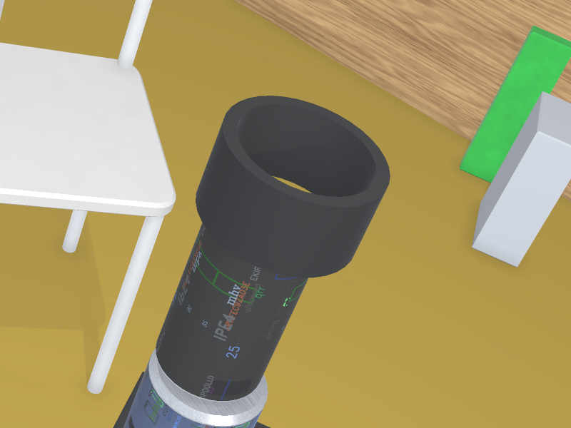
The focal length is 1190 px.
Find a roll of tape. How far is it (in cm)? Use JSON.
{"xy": [282, 211], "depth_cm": 58.2}
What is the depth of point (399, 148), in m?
3.212
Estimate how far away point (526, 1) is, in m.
3.128
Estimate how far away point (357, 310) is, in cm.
261.9
